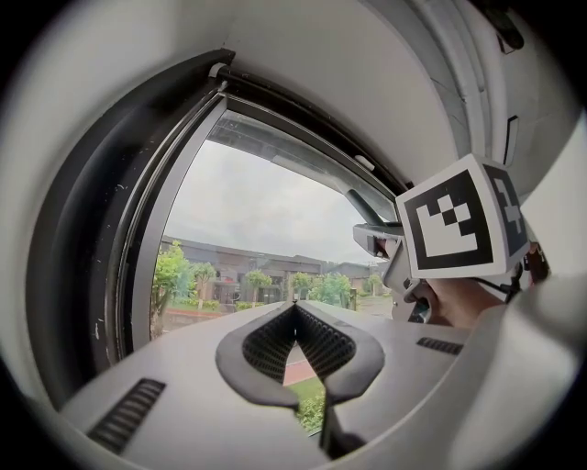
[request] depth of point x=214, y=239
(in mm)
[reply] 212 millimetres
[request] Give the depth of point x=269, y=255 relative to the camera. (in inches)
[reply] 10.2 inches
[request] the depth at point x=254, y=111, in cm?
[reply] 26.2 centimetres
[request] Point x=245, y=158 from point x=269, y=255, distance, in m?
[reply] 0.210 metres
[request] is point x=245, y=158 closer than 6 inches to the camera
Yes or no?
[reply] No
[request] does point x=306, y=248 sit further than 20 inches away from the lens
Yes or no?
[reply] No
